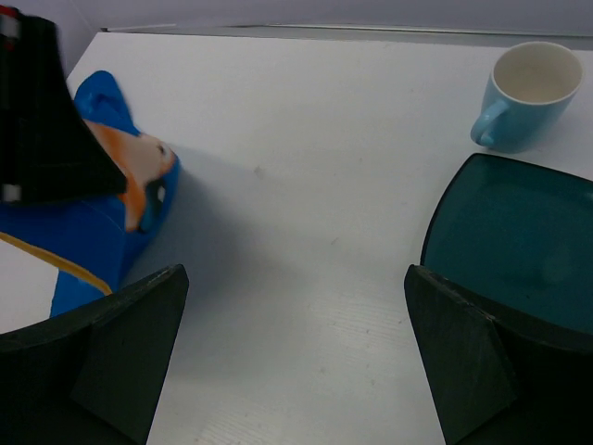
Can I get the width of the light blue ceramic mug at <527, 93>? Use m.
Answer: 0.076 m
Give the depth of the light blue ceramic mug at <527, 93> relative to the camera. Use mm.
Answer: 398 mm
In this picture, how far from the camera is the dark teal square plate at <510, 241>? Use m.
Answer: 0.385 m
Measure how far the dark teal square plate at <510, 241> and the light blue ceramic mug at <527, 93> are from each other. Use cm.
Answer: 16.6 cm
